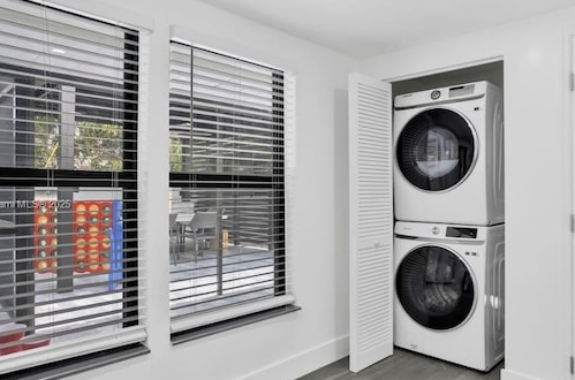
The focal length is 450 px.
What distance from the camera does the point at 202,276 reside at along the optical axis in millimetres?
2478

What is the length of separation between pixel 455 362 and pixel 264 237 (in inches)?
62.1

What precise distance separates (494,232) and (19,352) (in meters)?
2.80

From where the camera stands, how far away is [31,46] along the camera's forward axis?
1923 mm

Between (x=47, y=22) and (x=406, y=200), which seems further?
(x=406, y=200)

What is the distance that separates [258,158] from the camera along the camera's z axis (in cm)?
281

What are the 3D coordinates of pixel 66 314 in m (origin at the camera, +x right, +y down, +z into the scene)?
(-1.04, 0.59, 2.10)

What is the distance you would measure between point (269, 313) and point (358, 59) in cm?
200

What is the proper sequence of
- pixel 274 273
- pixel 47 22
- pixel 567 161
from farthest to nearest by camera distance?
pixel 274 273 > pixel 567 161 > pixel 47 22

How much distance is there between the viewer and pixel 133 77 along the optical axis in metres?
2.22

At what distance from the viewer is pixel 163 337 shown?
2.23 meters

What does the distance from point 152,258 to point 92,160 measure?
541mm

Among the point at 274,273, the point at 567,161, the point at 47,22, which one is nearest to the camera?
the point at 47,22

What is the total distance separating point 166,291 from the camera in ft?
7.39

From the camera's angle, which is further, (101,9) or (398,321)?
(398,321)

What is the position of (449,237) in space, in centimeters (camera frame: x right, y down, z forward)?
(111, 33, 307)

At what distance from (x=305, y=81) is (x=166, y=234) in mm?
1411

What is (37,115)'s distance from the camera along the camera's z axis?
1911mm

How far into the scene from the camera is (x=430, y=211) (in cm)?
318

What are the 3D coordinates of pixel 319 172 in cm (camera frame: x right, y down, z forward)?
(22, -12, 310)

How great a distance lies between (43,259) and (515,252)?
251cm

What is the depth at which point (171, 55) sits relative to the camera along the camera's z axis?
2.37 metres

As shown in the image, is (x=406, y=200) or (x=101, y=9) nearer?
(x=101, y=9)
